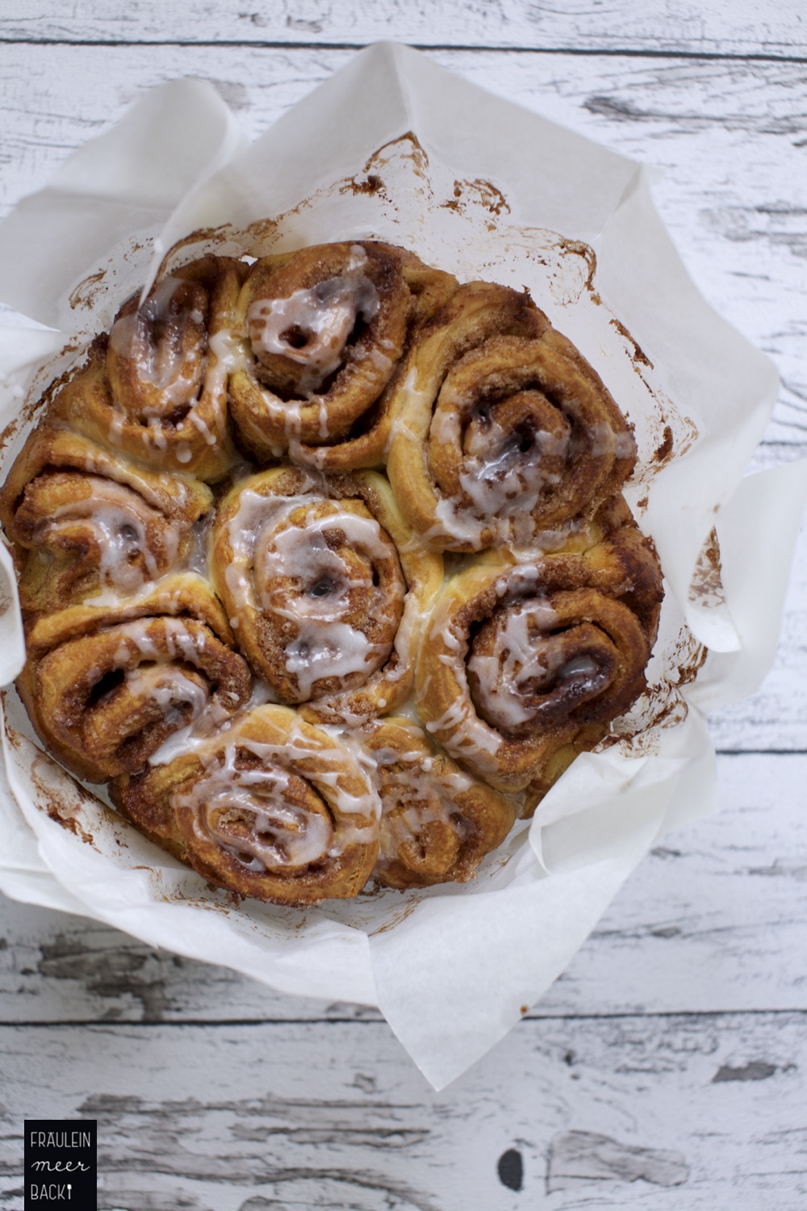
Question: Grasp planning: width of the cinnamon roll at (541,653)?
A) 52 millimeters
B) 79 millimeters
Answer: B

